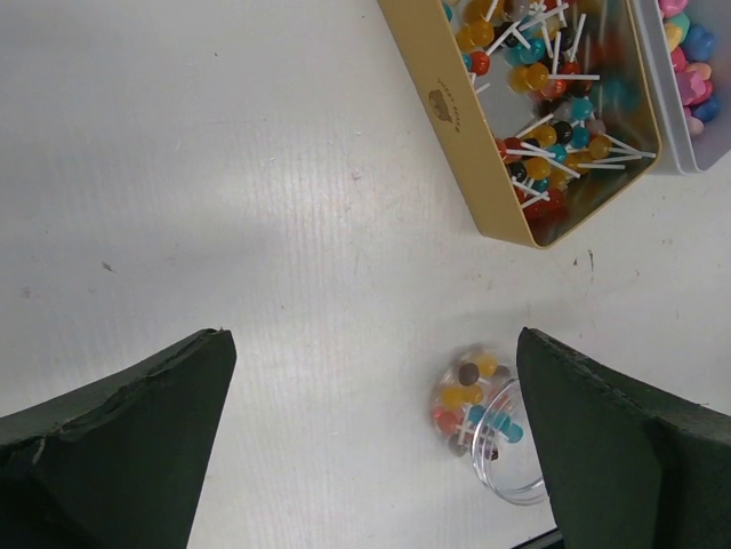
is point (418, 166) behind point (704, 229) depth-wise
Answer yes or no.
No.
Point (512, 300) or point (216, 281): which one is nearer the camera?
Point (216, 281).
How far is point (618, 62) from where the picture was taken in inches?
11.8 inches.
Now find how far point (418, 166) is from point (320, 402). I need it in inches.
6.0 inches.
Is the separation between point (320, 402) and the camera under 20 inches? Answer yes or no.
Yes.
